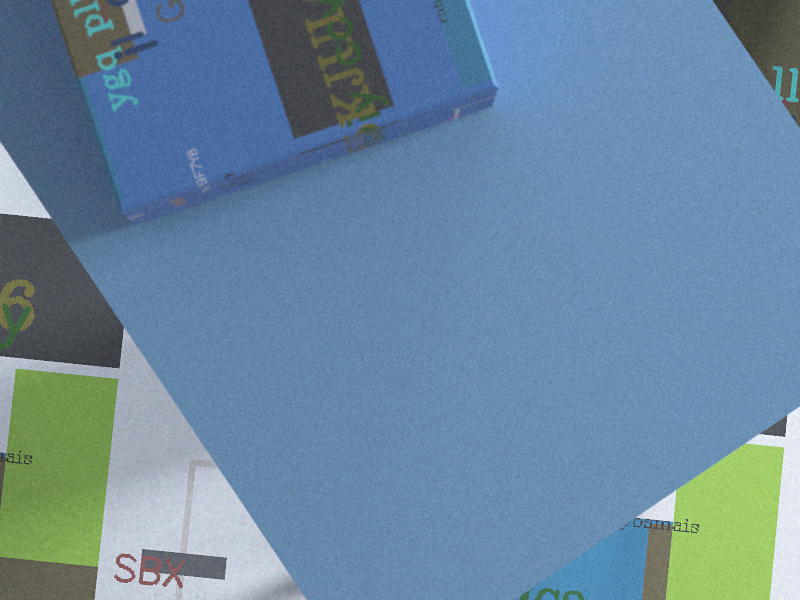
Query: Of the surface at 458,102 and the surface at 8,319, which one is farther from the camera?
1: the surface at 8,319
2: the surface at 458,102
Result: 1
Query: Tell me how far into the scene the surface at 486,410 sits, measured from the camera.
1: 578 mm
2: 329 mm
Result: 1
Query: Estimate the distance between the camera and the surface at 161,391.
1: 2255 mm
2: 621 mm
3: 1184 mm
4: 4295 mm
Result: 3
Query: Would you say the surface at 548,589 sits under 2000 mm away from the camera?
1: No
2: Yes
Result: 2
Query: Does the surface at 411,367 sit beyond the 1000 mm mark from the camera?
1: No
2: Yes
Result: 1
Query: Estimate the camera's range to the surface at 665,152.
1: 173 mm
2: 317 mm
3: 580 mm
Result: 3
